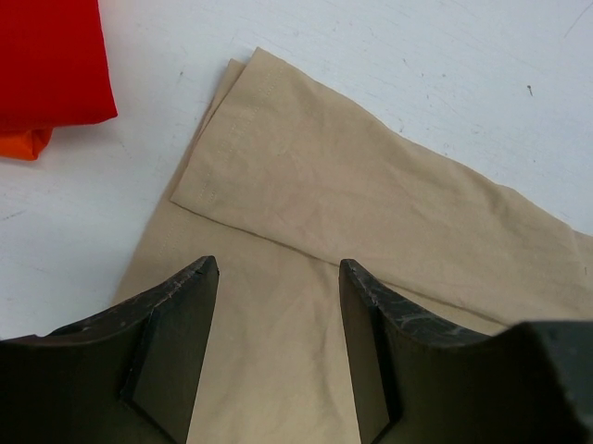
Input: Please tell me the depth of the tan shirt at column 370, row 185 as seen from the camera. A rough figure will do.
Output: approximately 0.27 meters
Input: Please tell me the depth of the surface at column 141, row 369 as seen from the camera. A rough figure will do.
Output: approximately 0.08 meters
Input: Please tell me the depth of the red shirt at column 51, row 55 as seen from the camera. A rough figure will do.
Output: approximately 0.18 meters
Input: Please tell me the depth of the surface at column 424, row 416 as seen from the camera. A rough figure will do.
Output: approximately 0.06 meters
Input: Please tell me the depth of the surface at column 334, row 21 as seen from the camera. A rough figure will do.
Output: approximately 0.29 meters
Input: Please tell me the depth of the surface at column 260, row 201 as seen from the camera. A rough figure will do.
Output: approximately 0.25 meters
